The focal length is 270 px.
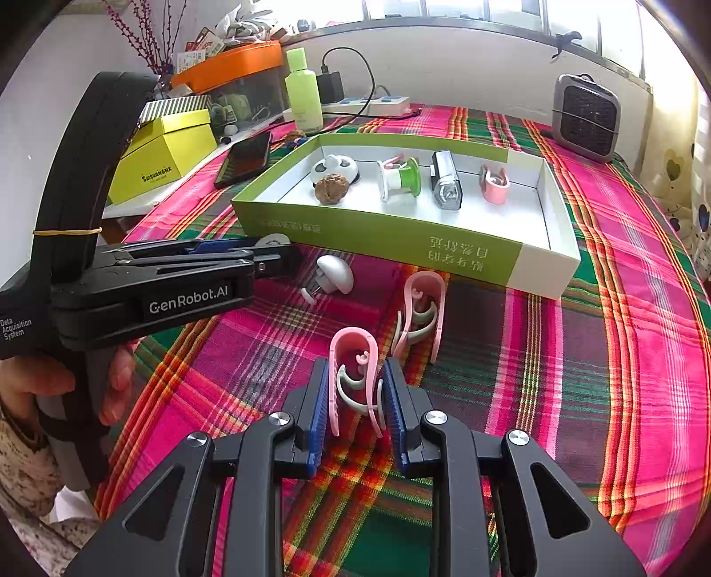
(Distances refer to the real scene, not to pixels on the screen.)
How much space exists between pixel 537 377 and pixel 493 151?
0.663ft

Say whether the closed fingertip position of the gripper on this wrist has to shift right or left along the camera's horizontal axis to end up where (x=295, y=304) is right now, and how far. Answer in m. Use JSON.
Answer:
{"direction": "left", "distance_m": 0.036}

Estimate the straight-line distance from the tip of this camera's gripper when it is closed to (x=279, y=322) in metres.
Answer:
0.057

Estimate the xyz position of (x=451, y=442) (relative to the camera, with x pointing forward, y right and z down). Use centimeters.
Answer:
(6.6, 2.8, 4.1)

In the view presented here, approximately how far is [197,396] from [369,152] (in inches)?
10.56

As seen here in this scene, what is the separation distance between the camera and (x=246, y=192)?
201mm

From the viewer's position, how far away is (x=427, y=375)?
0.124 meters

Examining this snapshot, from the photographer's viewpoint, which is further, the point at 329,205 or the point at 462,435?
the point at 329,205

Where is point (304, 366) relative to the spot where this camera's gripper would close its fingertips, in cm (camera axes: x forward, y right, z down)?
(0.8, -2.6, -0.1)

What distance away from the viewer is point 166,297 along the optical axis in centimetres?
7.5

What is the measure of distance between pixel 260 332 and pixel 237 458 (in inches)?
3.82

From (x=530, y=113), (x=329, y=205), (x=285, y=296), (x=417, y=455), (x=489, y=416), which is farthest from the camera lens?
(x=530, y=113)

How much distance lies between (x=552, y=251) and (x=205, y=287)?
0.160 metres

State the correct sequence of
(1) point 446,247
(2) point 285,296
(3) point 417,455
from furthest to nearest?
(2) point 285,296 → (1) point 446,247 → (3) point 417,455

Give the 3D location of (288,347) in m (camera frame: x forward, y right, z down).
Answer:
(0.146, -0.035, 0.027)

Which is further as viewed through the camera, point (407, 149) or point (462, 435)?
point (407, 149)

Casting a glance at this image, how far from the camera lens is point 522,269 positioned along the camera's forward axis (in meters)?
0.130

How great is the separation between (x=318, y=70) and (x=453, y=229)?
2.220ft

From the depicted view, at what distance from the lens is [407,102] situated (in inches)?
16.03

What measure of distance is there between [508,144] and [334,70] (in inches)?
19.34

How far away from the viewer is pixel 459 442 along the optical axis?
66mm

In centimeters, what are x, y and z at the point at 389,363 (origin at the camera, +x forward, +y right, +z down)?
(11.2, 1.5, 2.7)

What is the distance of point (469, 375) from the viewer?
0.395 ft

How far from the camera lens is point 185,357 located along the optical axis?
150 millimetres

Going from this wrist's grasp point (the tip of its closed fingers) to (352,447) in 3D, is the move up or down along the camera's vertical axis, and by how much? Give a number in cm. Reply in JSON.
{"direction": "down", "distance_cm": 2.9}

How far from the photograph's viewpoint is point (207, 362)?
0.146 meters

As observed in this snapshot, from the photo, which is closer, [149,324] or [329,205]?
[149,324]
